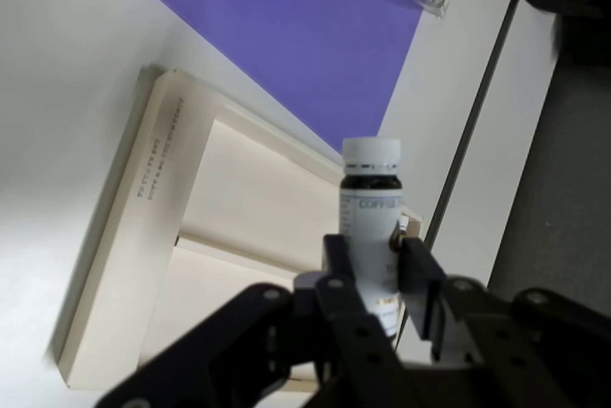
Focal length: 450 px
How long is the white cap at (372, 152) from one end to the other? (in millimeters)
21 mm.

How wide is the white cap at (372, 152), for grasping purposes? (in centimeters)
1.4 cm.

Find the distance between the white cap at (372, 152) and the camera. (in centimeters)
16.3 cm.

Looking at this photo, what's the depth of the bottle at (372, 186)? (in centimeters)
16.2 cm.

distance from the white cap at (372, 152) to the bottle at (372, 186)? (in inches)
0.5 in.

